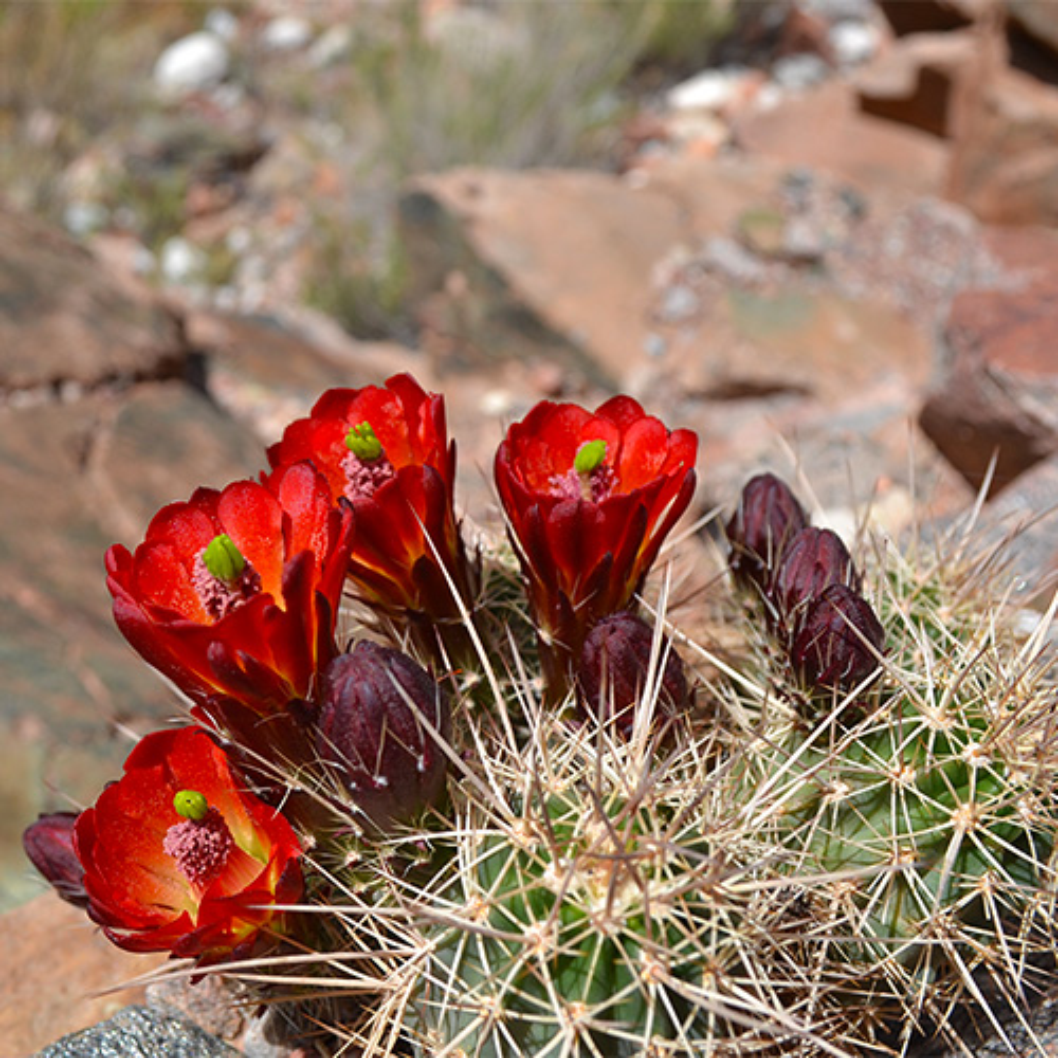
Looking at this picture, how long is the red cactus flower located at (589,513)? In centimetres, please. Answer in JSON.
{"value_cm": 5.6}
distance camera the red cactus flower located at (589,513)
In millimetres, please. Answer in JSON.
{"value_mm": 325}
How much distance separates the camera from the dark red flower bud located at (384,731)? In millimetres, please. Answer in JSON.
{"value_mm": 313}
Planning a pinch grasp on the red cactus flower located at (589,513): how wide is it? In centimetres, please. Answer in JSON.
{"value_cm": 3.2}
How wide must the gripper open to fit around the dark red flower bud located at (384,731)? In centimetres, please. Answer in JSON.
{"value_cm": 2.3}
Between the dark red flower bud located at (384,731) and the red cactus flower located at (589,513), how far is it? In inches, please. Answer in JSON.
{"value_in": 2.1}
